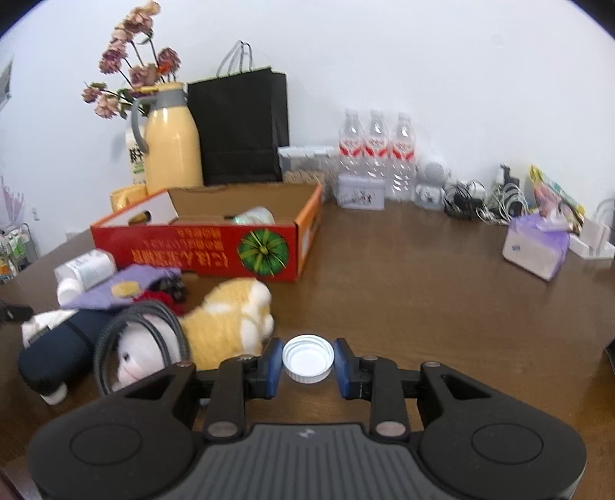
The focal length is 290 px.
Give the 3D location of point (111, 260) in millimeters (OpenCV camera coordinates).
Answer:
(-269, -23, 325)

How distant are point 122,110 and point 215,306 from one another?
0.741 metres

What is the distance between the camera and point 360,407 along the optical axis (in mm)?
187

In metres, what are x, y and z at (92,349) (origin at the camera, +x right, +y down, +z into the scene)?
(-0.192, 0.064, 0.196)

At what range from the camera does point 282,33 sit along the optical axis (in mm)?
548

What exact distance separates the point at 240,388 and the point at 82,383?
0.732ft

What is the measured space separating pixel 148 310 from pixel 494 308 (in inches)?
13.59

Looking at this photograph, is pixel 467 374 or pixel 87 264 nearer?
pixel 467 374

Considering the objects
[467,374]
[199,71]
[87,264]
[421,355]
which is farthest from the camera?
[199,71]

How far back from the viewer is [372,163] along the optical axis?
2.080 ft

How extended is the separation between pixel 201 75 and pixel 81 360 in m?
0.813

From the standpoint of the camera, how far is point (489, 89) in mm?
501

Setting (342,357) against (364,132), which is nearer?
(342,357)

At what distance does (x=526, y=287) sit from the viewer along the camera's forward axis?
0.319 metres

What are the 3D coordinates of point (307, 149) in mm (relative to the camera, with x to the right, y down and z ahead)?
(0, -280, 583)

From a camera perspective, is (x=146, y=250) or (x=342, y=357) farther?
(x=146, y=250)

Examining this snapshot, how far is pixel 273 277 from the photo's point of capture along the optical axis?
333 mm

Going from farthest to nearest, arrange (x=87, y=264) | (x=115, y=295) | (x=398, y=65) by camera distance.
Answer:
(x=398, y=65) > (x=87, y=264) > (x=115, y=295)

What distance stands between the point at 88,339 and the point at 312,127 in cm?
68.2

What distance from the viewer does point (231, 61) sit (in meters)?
0.608

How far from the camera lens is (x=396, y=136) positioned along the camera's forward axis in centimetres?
60.7

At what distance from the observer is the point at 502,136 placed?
0.553 metres

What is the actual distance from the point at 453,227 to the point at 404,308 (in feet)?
1.086
